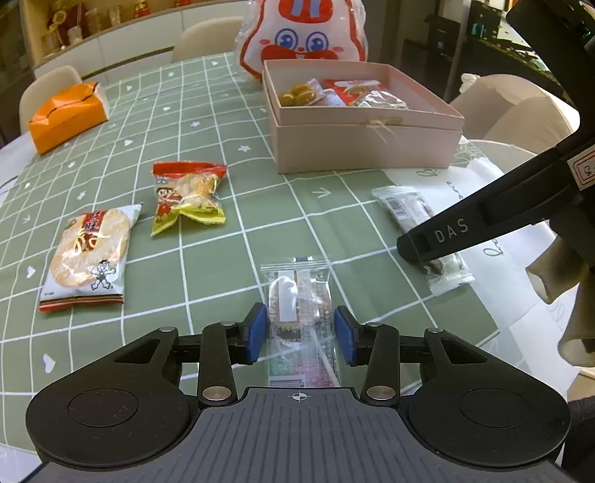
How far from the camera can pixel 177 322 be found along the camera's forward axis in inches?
6.39

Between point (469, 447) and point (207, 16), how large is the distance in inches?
57.00

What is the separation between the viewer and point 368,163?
0.264 meters

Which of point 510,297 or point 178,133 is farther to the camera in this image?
point 178,133

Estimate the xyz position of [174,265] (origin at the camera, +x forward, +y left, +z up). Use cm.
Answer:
(19.0, 9.0, -1.5)

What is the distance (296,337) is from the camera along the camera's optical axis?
0.144m

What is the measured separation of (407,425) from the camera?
4.8 centimetres

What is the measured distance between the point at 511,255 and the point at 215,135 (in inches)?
13.70

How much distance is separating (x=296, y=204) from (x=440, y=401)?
19.5cm

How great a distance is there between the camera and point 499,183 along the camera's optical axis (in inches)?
3.96

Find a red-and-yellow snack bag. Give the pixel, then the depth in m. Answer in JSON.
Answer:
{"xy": [188, 197], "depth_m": 0.212}

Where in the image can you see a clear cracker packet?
(299, 308)

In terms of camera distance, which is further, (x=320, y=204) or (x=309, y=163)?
(x=309, y=163)

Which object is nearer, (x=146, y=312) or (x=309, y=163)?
(x=146, y=312)

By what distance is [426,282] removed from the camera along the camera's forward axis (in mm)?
185

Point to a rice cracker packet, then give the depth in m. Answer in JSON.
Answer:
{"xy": [87, 256], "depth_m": 0.169}

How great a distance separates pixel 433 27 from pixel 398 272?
2398mm

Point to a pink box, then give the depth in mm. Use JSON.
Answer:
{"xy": [364, 149], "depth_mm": 250}

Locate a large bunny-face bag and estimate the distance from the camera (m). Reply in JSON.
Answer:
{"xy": [305, 37], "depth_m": 0.342}

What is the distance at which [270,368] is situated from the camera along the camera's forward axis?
135mm

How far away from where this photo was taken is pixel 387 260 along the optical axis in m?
0.196

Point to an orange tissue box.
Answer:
(67, 115)

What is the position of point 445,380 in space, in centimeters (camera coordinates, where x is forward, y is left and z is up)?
(6.0, -3.9, -3.6)
